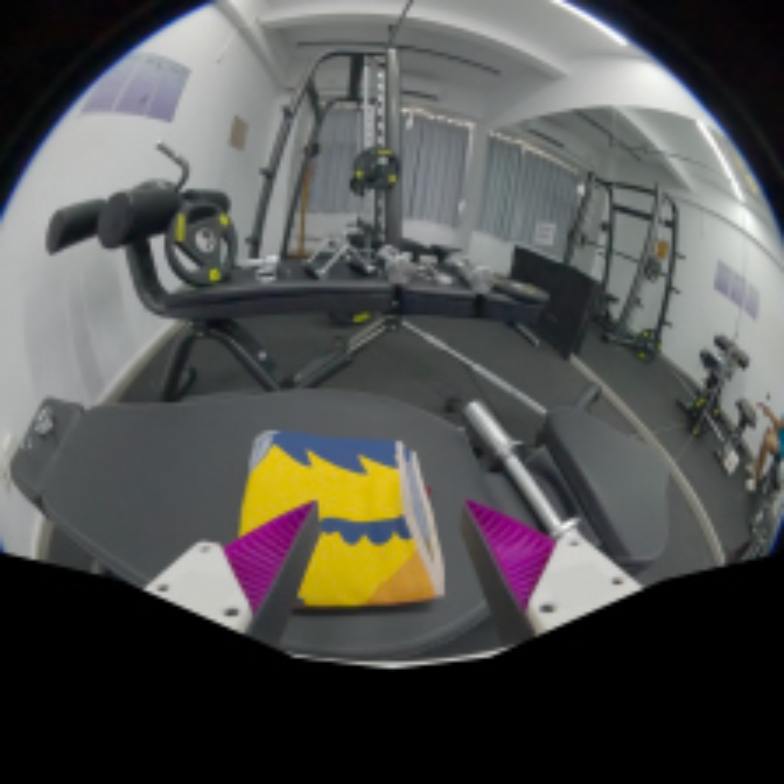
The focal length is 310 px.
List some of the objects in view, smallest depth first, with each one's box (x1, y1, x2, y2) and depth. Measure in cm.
black weight bench: [10, 388, 668, 662]; 37.7 cm
silver dumbbell: [378, 245, 416, 284]; 77.0 cm
silver dumbbell: [444, 252, 497, 294]; 81.1 cm
silver dumbbell: [420, 259, 455, 287]; 89.0 cm
black weight bench: [46, 189, 542, 402]; 91.6 cm
black flat panel: [511, 248, 602, 357]; 203.2 cm
gray window blind: [308, 108, 469, 228]; 350.2 cm
gray window blind: [480, 136, 581, 259]; 395.8 cm

